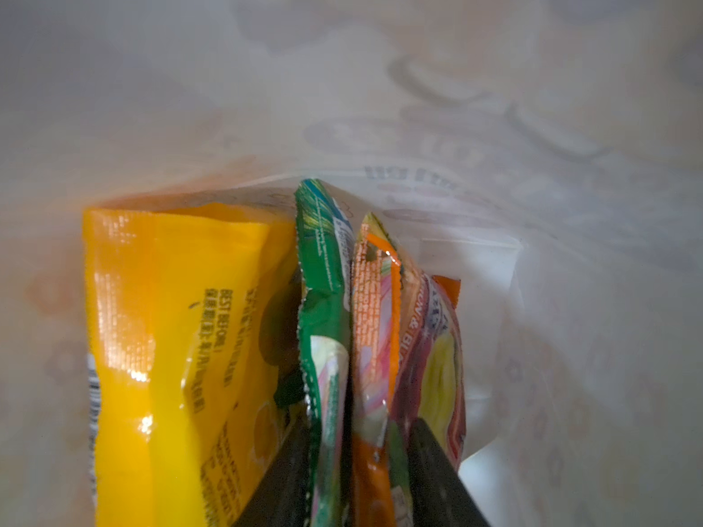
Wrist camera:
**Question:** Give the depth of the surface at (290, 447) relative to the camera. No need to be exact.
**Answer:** Somewhere near 3 inches.

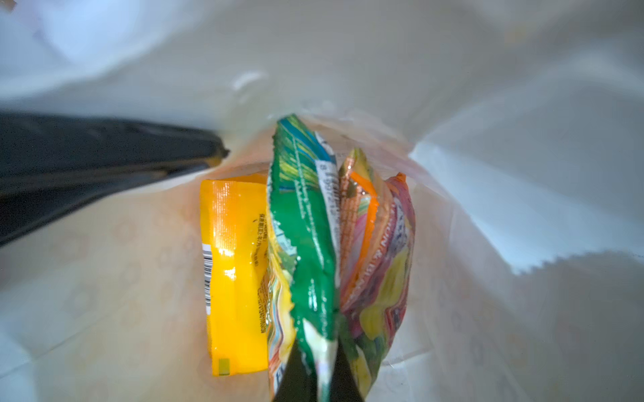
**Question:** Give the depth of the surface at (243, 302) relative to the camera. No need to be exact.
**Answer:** Somewhere near 7 inches.

